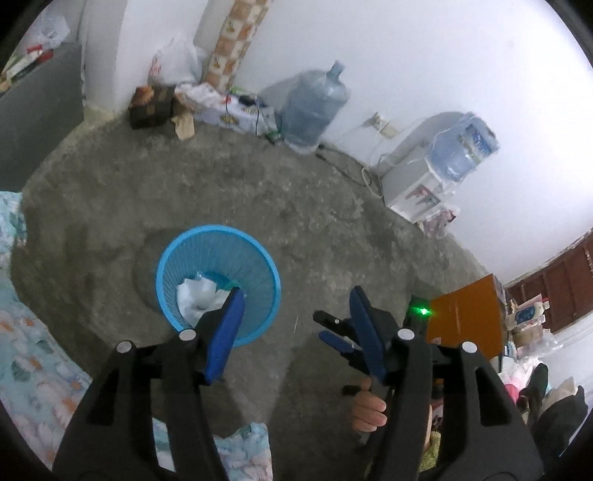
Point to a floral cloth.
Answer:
[33, 352]

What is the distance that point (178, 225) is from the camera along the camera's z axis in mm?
633

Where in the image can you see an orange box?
(463,315)

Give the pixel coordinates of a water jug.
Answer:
(315, 107)

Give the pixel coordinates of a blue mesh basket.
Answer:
(259, 259)

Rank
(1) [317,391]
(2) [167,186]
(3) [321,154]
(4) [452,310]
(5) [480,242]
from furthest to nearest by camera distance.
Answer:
(5) [480,242] > (3) [321,154] > (4) [452,310] > (2) [167,186] > (1) [317,391]

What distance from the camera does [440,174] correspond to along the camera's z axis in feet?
3.186

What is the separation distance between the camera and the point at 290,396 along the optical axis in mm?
547

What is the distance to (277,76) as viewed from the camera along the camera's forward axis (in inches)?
38.21

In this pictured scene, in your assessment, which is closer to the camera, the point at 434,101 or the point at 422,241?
the point at 434,101

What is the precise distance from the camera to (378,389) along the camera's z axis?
0.659 feet

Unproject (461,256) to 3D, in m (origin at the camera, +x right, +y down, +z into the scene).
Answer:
(1.378, 0.176, 1.558)

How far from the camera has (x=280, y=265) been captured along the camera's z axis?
2.432ft

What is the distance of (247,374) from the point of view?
20.90 inches

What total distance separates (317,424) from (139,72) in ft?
5.059

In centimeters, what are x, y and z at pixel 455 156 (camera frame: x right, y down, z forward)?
(77.2, -38.9, 87.6)

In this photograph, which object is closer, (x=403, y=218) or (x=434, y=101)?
(x=434, y=101)

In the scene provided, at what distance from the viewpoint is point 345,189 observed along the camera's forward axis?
111.9 cm

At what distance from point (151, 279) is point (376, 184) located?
1.256 metres

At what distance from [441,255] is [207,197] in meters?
1.459

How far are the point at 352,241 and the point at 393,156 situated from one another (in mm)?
655

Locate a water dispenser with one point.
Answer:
[415, 185]
